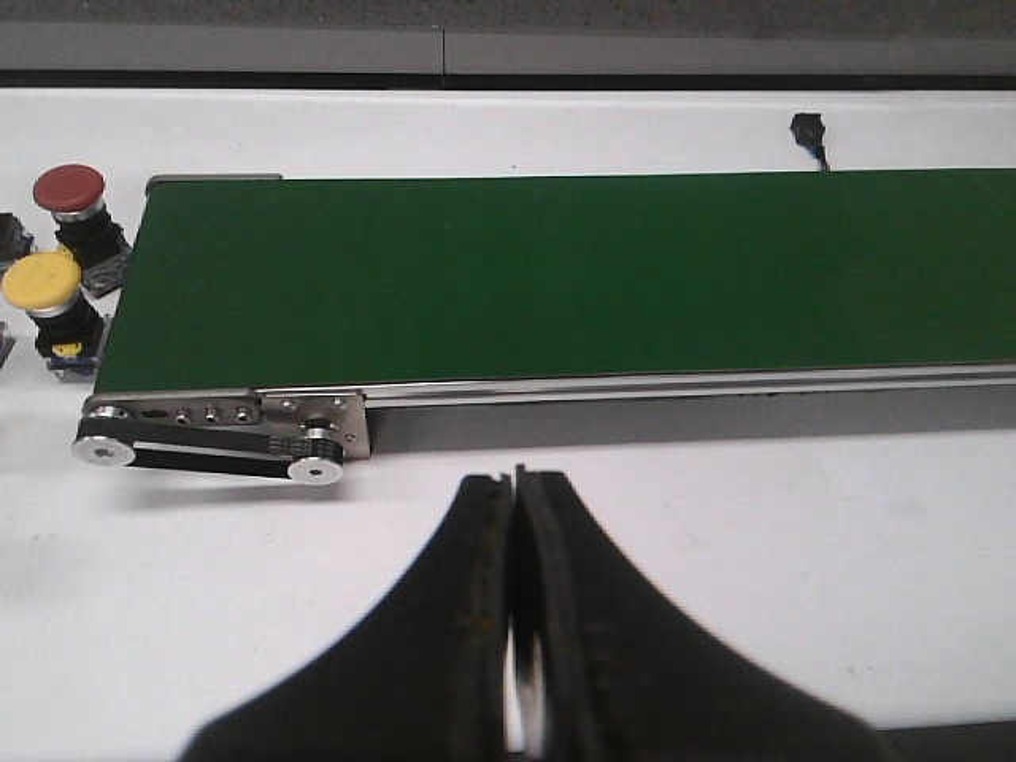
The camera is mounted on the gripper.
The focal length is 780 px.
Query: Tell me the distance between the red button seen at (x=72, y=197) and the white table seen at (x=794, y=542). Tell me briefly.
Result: Best guess: 0.445 metres.
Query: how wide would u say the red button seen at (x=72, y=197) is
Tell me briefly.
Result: Probably around 0.038 metres.
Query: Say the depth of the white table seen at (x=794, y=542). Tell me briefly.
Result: 0.423 metres from the camera.
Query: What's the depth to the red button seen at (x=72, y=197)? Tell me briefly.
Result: 0.445 metres from the camera.
